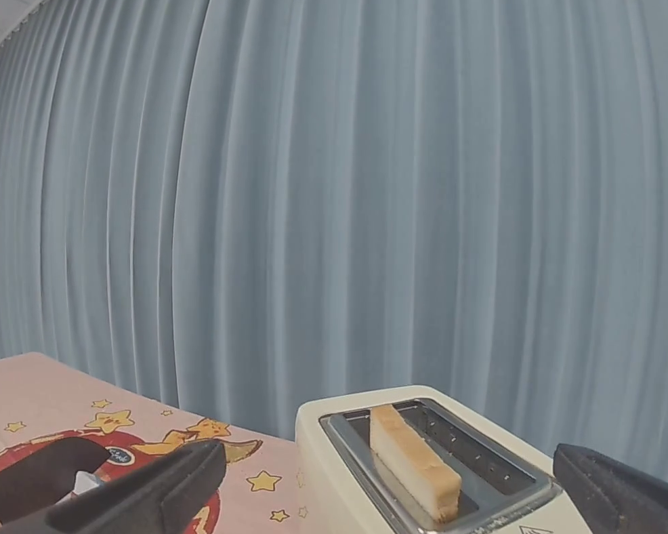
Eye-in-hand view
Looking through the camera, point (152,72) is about 126.8 cm away.
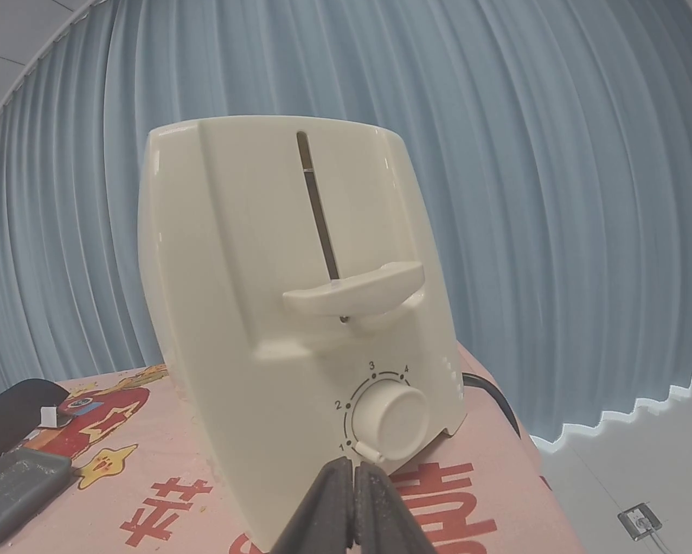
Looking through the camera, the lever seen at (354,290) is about 7.9 cm away.
